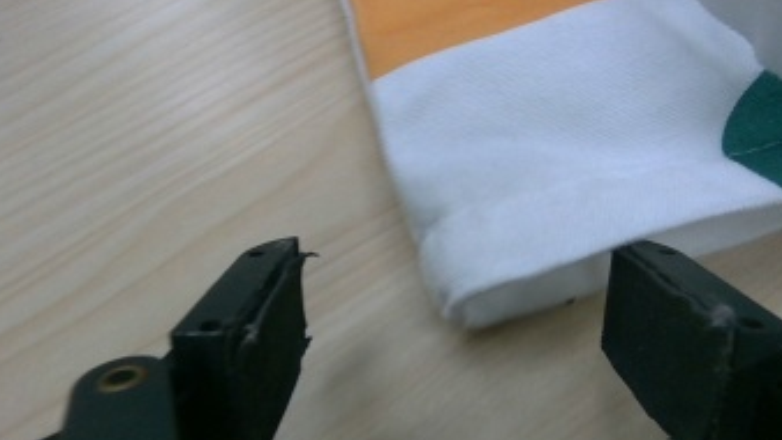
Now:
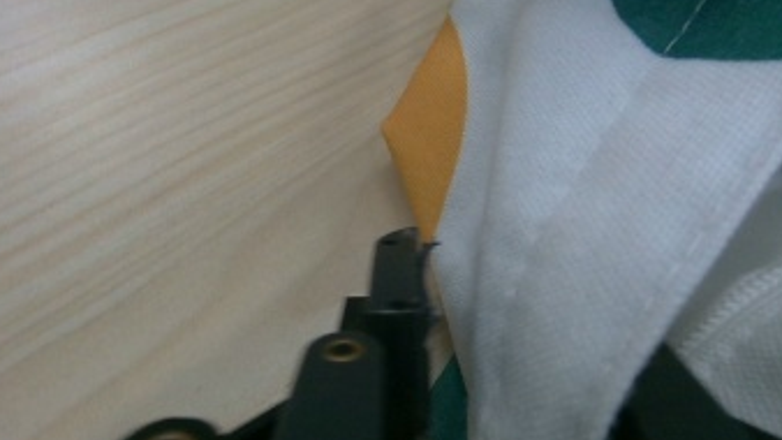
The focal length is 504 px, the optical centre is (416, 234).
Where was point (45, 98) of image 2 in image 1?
[189, 4]
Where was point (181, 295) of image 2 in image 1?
[287, 147]
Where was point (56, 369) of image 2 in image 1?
[196, 195]
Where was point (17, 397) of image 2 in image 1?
[171, 212]
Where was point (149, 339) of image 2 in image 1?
[262, 177]
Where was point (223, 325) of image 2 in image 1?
[318, 170]
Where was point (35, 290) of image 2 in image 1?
[182, 142]
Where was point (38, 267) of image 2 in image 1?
[184, 126]
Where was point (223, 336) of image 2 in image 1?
[317, 178]
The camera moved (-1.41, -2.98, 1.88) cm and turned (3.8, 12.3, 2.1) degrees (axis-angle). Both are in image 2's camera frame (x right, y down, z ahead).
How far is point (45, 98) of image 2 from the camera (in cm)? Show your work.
Same point in image 1: (189, 4)
Lens distortion: small
Without the rotation = (189, 4) rotated by (-3.8, -12.3, -2.1) degrees = (43, 27)
Disparity in y = 27 − 98 = -71 px
Pixels from centre = 27 − 234 = -207 px
Depth = (focal length × move down − pixels from centre × move ahead) / disparity = (504 × (-2.98) − (-207) × 1.88) / (-71) = (-1501.92 − (-389.16)) / (-71) = -1112.76 / (-71) = 15.7 cm
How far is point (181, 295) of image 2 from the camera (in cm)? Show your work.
Same point in image 1: (287, 147)
Lens distortion: small
Without the rotation = (287, 147) rotated by (-3.8, -12.3, -2.1) degrees = (162, 183)
Disparity in y = 183 − 295 = -112 px
Pixels from centre = 183 − 234 = -51 px
Depth = (focal length × move down − pixels from centre × move ahead) / disparity = (504 × (-2.98) − (-51) × 1.88) / (-112) = (-1501.92 − (-95.88)) / (-112) = -1406.04 / (-112) = 12.6 cm
